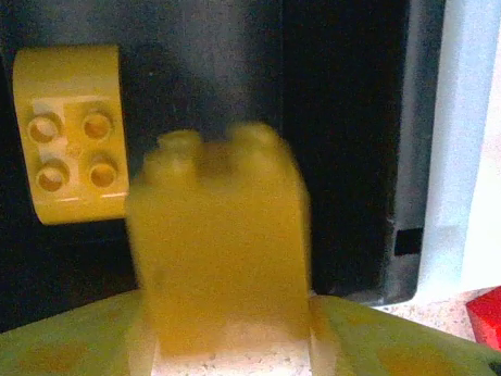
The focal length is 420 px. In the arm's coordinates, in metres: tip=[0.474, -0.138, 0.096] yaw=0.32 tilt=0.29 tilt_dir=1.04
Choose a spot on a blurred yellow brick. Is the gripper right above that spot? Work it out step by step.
Blurred yellow brick: at (221, 227)
Where the gripper would land: (231, 315)
Gap right in the image ≈ -0.003 m
Gap up in the image ≈ 0.025 m
Image right, in the arm's axes = (cos(yaw), sin(yaw)) = (cos(0.32), sin(0.32)) = (0.949, 0.315)
Image up, in the arm's axes = (-sin(yaw), cos(yaw)) = (-0.315, 0.949)
Move = gap right * image right + gap up * image up = -0.003 * (0.949, 0.315) + 0.025 * (-0.315, 0.949) = (-0.011, 0.023) m
Target = tip + move = (0.474, -0.138) + (-0.011, 0.023) = (0.463, -0.115) m
Distance to move = sqrt((-0.011)^2 + 0.023^2) = 0.025 m
Lined up (within 0.02 m)? 0.025 >= 0.02, so no
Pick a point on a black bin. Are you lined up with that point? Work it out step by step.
Black bin: at (205, 9)
Where the gripper would land: (231, 315)
Gap right in the image ≈ 0.007 m (as if seen from straight overhead; perspective puts the point's pixel left of the landing spot)
Gap up in the image ≈ 0.068 m
Image right, in the arm's axes = (cos(yaw), sin(yaw)) = (cos(0.32), sin(0.32)) = (0.949, 0.315)
Image up, in the arm's axes = (-sin(yaw), cos(yaw)) = (-0.315, 0.949)
Move = gap right * image right + gap up * image up = 0.007 * (0.949, 0.315) + 0.068 * (-0.315, 0.949) = (-0.015, 0.067) m
Target = tip + move = (0.474, -0.138) + (-0.015, 0.067) = (0.459, -0.071) m
Distance to move = sqrt((-0.015)^2 + 0.067^2) = 0.069 m
Lined up (within 0.02 m)? 0.069 >= 0.02, so no
